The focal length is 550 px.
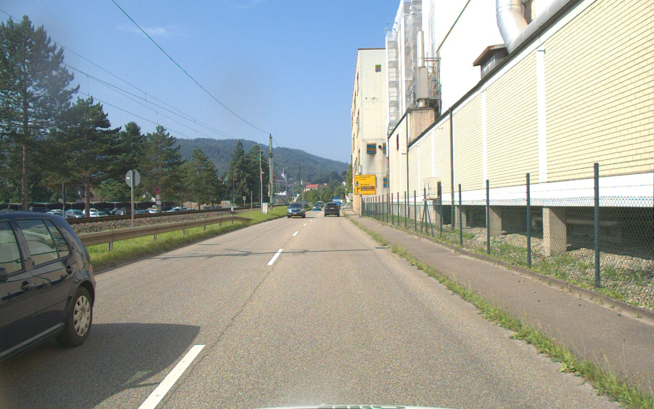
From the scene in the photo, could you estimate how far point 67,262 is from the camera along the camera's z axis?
5256 millimetres

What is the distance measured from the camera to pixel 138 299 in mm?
8938

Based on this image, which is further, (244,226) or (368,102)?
(368,102)

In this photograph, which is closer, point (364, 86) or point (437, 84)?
point (437, 84)

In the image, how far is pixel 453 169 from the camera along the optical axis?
22.7 meters

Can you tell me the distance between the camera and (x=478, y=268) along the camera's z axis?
1211 cm

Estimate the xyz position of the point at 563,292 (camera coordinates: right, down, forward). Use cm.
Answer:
(371, 139, 881)

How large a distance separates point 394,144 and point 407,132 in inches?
396

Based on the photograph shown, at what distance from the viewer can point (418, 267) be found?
43.3 ft

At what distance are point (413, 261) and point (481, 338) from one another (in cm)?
801

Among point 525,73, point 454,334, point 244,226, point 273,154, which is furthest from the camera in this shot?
point 273,154

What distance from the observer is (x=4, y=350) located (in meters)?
4.38

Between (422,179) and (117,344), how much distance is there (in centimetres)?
2662

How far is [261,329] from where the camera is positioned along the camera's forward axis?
22.3ft

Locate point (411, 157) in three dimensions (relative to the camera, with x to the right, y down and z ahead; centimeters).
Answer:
(524, -272, 3616)

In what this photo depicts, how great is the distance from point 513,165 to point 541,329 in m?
9.46

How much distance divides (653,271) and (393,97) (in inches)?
1970

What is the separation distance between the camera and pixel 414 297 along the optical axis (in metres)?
9.20

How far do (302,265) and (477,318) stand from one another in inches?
269

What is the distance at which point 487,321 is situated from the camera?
23.9ft

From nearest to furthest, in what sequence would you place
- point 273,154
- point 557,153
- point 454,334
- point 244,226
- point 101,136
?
point 454,334 < point 557,153 < point 244,226 < point 101,136 < point 273,154

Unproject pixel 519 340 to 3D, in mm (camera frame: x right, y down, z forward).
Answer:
(2130, 1515, 6271)

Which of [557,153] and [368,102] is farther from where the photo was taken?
[368,102]
